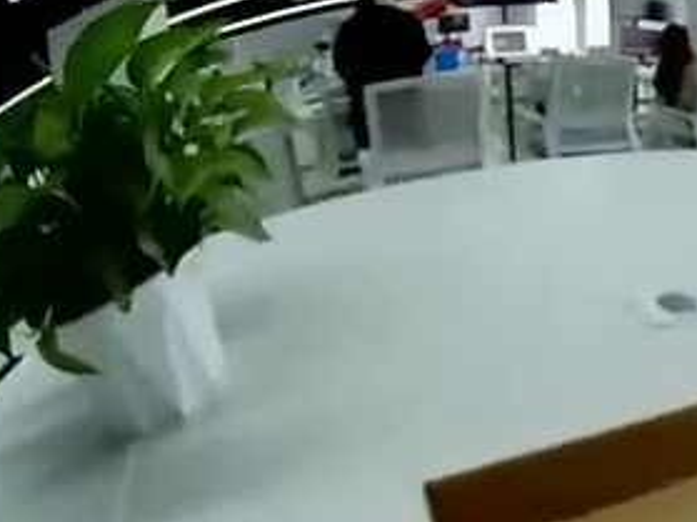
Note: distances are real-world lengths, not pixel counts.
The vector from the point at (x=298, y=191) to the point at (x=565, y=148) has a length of 1.6 m.
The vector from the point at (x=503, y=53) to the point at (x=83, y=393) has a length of 3.0 m.
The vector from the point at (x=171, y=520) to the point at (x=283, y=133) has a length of 2.9 m.
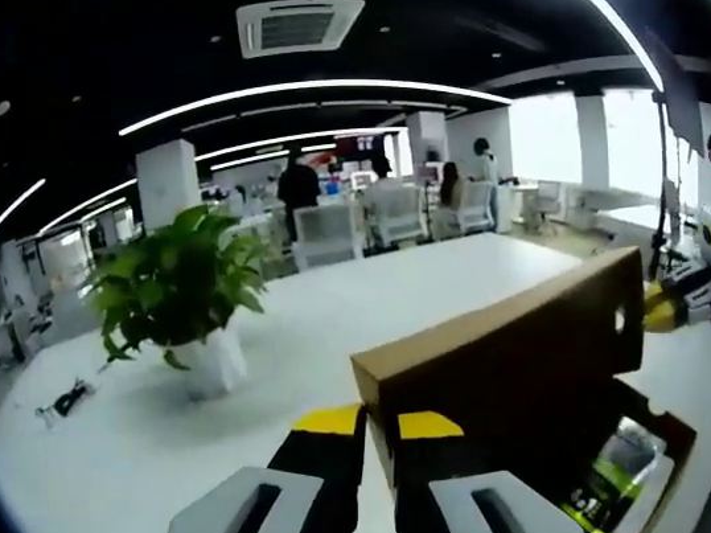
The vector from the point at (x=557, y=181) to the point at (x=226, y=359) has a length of 4.7 m.
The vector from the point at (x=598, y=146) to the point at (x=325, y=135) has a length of 5.6 m.
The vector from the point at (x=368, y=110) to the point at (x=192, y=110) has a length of 3.8 m.
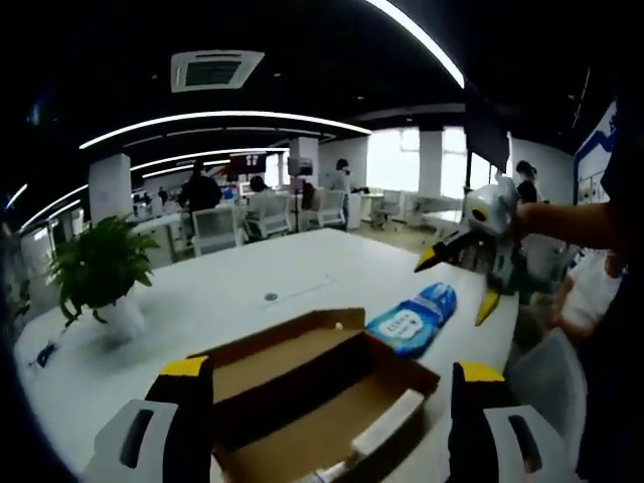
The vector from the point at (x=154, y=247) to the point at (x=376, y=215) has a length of 4.5 m.
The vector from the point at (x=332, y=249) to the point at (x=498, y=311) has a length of 0.8 m.
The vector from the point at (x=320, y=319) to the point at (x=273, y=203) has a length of 2.4 m.
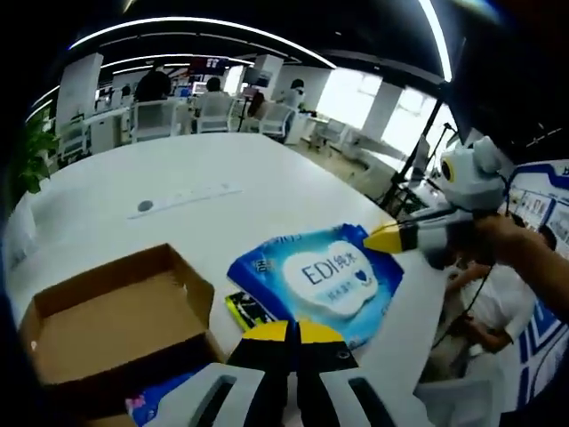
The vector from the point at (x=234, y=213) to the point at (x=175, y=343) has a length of 0.3 m.
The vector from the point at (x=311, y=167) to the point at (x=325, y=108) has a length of 4.6 m.
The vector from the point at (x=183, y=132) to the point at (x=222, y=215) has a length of 2.6 m.
